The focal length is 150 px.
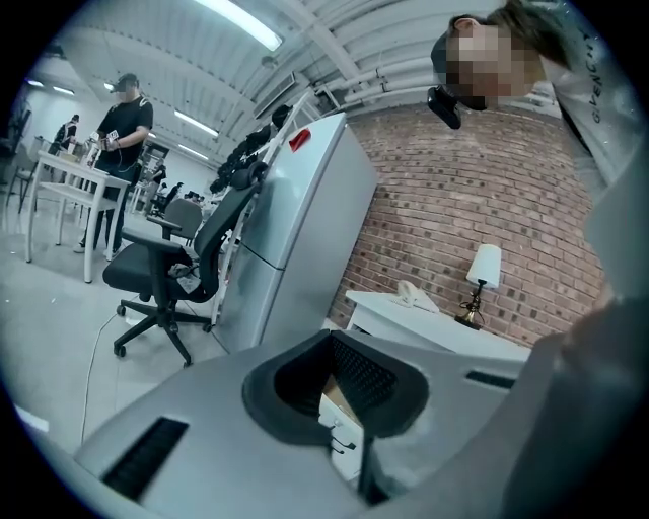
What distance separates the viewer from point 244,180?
0.712 meters

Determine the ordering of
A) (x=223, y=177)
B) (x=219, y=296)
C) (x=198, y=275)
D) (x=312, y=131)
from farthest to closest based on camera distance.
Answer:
(x=223, y=177) > (x=219, y=296) > (x=312, y=131) > (x=198, y=275)

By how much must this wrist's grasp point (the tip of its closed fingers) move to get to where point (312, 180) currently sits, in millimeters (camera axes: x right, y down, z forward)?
(-65, -380, 503)

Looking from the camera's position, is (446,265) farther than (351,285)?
No

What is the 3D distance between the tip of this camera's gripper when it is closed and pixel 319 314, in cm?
91.7

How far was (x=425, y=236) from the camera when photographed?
31.98 inches

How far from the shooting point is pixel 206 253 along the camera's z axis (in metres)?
0.585

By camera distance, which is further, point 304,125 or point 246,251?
point 304,125

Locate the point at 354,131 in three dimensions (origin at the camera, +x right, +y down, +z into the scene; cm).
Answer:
(30.9, -138.5, 138.4)

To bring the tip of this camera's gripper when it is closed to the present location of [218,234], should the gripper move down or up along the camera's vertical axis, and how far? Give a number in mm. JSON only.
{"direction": "up", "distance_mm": 154}

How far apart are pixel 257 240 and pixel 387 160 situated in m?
1.151

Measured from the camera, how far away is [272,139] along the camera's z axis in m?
1.099

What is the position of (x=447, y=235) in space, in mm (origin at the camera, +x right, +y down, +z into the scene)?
(692, -122, 733)

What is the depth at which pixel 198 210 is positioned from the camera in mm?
1353

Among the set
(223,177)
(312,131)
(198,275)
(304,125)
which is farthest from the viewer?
(223,177)

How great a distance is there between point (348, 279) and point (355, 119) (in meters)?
1.843

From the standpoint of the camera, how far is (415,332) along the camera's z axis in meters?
0.294

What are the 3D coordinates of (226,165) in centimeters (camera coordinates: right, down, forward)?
(-170.7, -157.1, 211.7)

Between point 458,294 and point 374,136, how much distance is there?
148.2cm

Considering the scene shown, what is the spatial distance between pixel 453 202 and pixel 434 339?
88.3 cm

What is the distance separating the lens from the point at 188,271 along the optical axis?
1.800ft

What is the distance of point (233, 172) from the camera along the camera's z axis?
0.979 m

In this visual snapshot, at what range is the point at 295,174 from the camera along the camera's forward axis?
27.01 inches

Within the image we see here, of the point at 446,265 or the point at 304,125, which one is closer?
the point at 446,265

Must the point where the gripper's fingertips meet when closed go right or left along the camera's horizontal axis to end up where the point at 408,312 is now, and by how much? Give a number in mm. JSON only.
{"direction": "right", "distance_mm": 239}

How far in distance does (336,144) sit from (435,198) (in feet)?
2.239

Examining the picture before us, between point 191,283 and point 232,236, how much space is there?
17.52 inches
